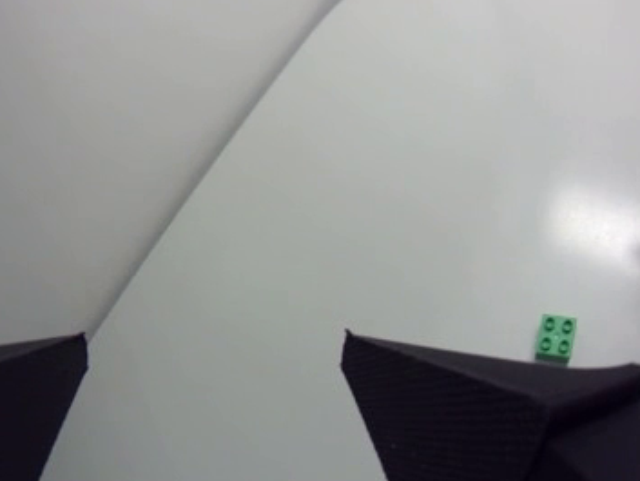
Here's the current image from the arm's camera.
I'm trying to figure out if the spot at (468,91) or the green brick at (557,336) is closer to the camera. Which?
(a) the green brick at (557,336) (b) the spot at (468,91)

a

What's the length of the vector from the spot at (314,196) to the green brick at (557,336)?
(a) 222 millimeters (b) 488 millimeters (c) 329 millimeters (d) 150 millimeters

c

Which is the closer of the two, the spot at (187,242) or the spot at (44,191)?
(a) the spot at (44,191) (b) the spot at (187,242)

a

